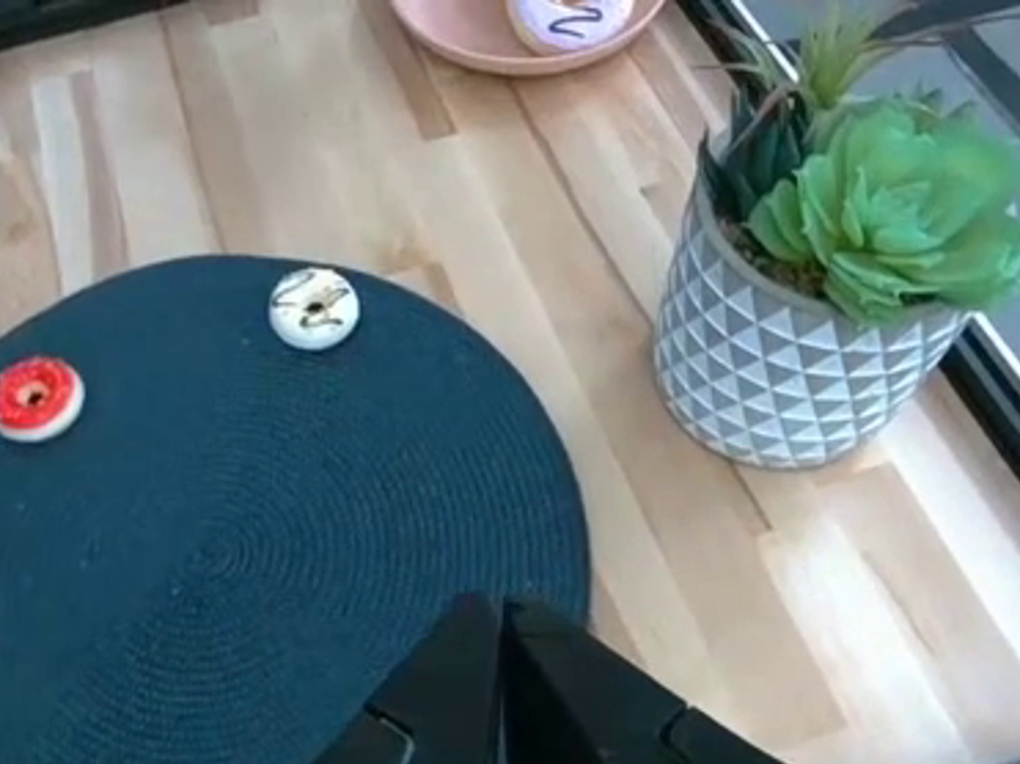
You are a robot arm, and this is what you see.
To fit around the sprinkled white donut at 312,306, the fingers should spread 4.8 cm.
